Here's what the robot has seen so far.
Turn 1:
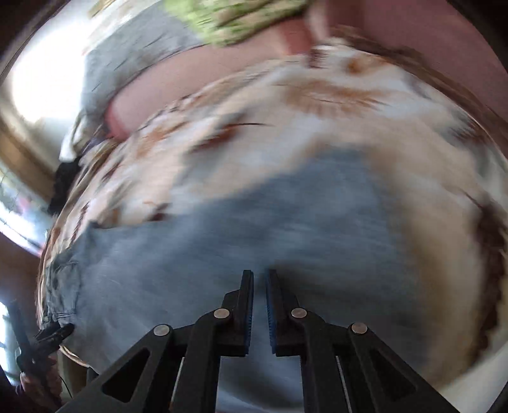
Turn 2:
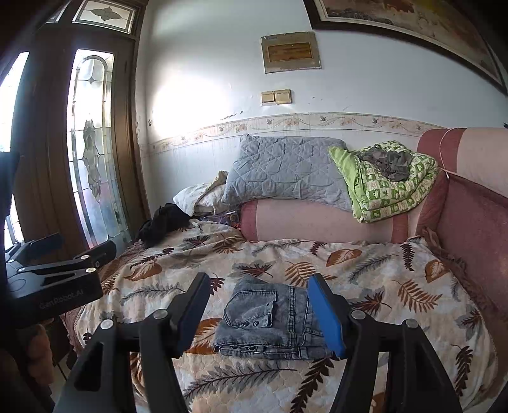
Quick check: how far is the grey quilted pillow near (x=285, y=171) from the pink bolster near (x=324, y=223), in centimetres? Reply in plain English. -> The distance separating the grey quilted pillow near (x=285, y=171) and the pink bolster near (x=324, y=223) is roughly 27.6 centimetres.
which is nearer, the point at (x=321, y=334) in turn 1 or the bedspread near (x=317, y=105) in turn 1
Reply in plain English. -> Between the point at (x=321, y=334) in turn 1 and the bedspread near (x=317, y=105) in turn 1, the lens is nearest to the point at (x=321, y=334) in turn 1.
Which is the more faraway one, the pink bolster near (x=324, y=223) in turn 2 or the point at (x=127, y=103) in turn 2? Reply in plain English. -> For the pink bolster near (x=324, y=223) in turn 2 versus the point at (x=127, y=103) in turn 2, the deeper object is the point at (x=127, y=103) in turn 2.
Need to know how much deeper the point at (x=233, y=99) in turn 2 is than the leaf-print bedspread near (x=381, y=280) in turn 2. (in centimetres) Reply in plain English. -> The difference in camera distance, the point at (x=233, y=99) in turn 2 minus the leaf-print bedspread near (x=381, y=280) in turn 2, is 51.3 centimetres.
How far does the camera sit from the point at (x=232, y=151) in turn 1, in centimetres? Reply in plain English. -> The distance from the camera to the point at (x=232, y=151) in turn 1 comes out to 23.9 centimetres.
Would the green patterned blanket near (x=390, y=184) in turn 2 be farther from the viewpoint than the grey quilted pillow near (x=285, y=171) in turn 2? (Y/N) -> N.
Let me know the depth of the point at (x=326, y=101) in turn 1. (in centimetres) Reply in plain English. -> The point at (x=326, y=101) in turn 1 lies at roughly 23.3 centimetres from the camera.
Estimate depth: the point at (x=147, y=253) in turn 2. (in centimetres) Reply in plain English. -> The depth of the point at (x=147, y=253) in turn 2 is 79.4 centimetres.
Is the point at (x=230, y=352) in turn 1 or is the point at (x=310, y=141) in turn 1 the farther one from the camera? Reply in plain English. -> When the point at (x=230, y=352) in turn 1 and the point at (x=310, y=141) in turn 1 are compared by camera distance, the farther is the point at (x=310, y=141) in turn 1.
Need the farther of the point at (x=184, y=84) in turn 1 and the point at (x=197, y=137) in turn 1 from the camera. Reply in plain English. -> Checking the point at (x=184, y=84) in turn 1 against the point at (x=197, y=137) in turn 1, the farther from the camera turns out to be the point at (x=184, y=84) in turn 1.
